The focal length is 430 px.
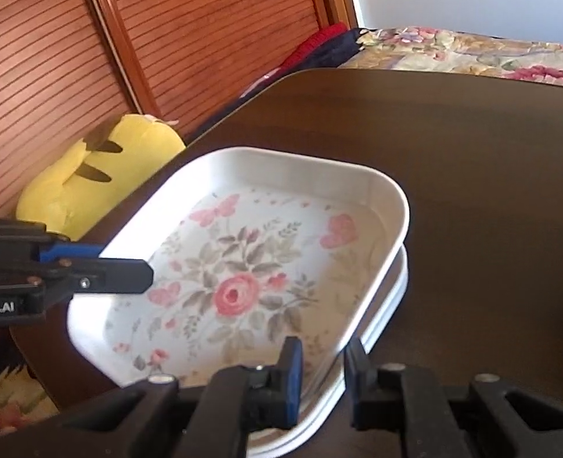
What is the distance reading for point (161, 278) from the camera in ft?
0.653

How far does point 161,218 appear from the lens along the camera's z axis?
0.212m

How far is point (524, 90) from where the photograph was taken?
343mm

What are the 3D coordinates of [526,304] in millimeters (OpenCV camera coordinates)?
(125, 38, 189)

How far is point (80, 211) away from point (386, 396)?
72.2cm

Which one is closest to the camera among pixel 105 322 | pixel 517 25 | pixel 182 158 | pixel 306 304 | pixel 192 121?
pixel 306 304

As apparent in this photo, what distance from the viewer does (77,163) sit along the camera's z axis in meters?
0.733

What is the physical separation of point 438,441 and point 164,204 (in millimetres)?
180

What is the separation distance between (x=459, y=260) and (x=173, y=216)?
15.9 centimetres

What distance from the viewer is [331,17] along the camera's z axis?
1.234 meters

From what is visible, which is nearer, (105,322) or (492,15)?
(105,322)

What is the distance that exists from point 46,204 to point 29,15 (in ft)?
1.252

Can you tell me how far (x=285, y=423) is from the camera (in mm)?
92

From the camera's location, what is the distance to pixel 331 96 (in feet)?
1.473

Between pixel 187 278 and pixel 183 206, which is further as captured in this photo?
pixel 183 206

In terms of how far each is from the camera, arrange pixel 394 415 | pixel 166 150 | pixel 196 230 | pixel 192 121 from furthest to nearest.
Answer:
1. pixel 192 121
2. pixel 166 150
3. pixel 196 230
4. pixel 394 415

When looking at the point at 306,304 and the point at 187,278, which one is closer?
the point at 306,304

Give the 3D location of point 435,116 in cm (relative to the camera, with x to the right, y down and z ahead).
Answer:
(13.4, -10.1, 35.1)

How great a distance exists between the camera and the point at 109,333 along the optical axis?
7.26 inches

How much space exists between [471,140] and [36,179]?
759 mm

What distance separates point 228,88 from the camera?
1059 mm

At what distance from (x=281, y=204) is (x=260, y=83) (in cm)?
98.1

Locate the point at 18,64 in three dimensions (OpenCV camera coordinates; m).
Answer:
(-0.520, -0.321, 0.671)
